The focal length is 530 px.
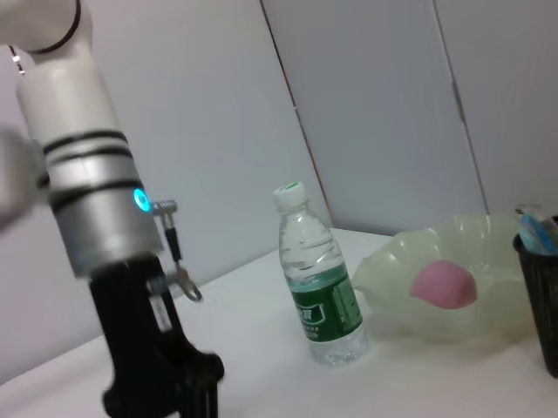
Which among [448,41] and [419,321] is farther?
[448,41]

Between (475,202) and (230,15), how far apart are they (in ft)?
1.702

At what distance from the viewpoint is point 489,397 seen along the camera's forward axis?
0.398 meters

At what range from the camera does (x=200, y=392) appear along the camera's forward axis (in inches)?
13.80

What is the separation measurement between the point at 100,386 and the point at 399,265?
387 mm

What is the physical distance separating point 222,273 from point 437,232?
17.09 inches

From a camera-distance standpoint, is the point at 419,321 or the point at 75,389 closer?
the point at 419,321

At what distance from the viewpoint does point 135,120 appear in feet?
2.780

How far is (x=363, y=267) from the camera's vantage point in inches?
22.83

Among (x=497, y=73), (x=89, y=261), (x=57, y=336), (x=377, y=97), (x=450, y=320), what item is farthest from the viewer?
(x=57, y=336)

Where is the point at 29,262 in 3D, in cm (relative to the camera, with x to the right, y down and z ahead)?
(-38.6, 7.9, 80.6)

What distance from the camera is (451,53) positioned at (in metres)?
0.588

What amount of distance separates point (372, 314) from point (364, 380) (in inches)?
4.94

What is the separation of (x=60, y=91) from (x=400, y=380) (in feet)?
1.165

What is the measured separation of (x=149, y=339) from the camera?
0.360 metres

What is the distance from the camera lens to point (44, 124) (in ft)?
1.252

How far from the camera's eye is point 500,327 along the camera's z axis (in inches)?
18.96

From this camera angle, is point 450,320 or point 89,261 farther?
point 450,320

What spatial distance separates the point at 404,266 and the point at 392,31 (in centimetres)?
28.9

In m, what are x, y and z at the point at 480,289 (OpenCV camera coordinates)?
(0.205, 0.083, 0.557)

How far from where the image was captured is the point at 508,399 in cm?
38.9

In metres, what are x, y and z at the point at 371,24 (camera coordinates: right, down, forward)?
(0.112, -0.240, 0.686)

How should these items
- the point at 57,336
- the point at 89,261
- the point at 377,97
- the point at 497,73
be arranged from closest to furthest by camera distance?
the point at 89,261 → the point at 497,73 → the point at 377,97 → the point at 57,336
